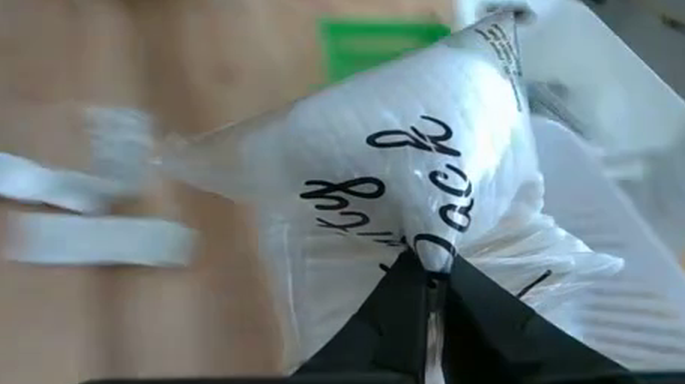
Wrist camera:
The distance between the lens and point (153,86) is 14.8 inches.
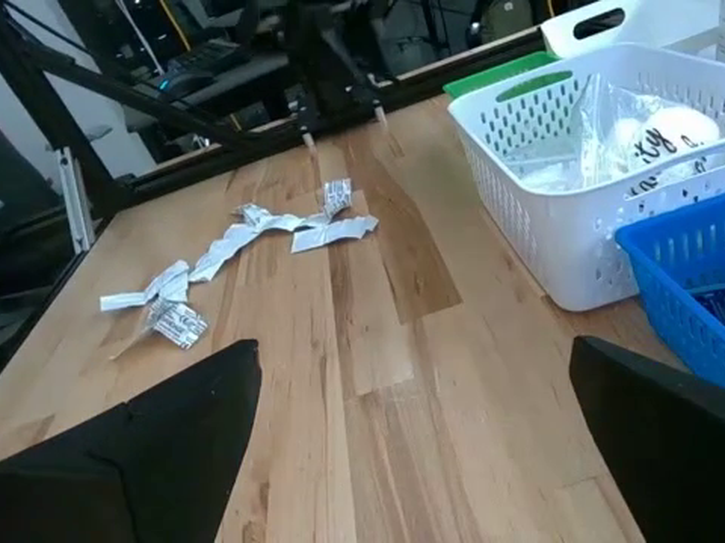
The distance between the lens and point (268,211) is 20.9 inches.
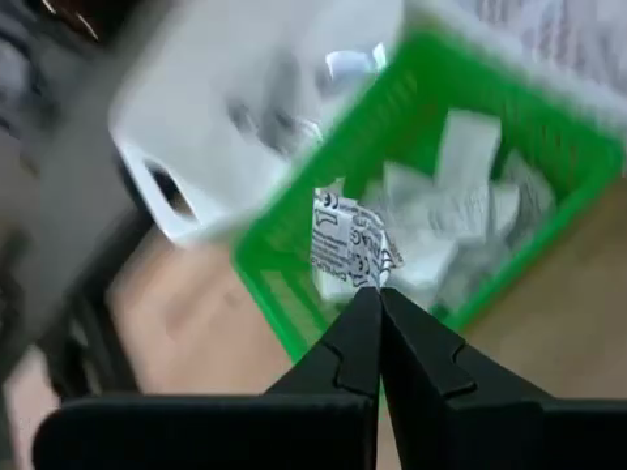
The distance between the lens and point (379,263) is 4.8 inches.
